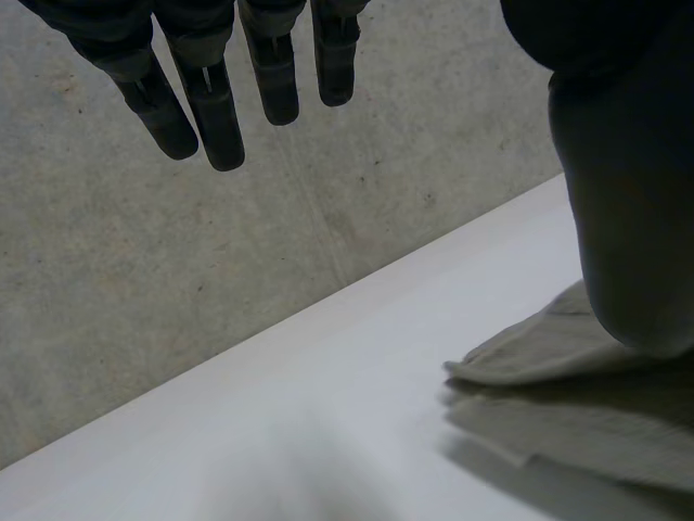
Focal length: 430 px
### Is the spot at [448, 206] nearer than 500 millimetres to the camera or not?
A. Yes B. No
B

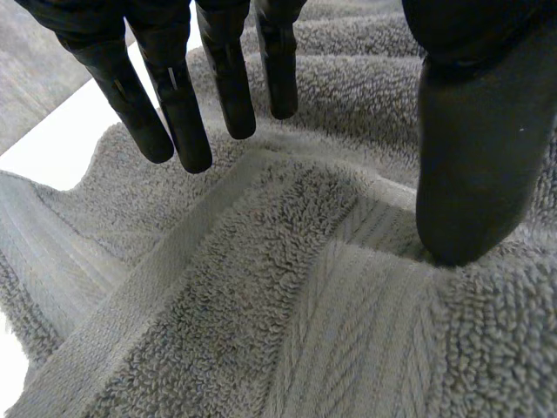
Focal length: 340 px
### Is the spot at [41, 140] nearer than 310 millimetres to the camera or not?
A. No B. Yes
A

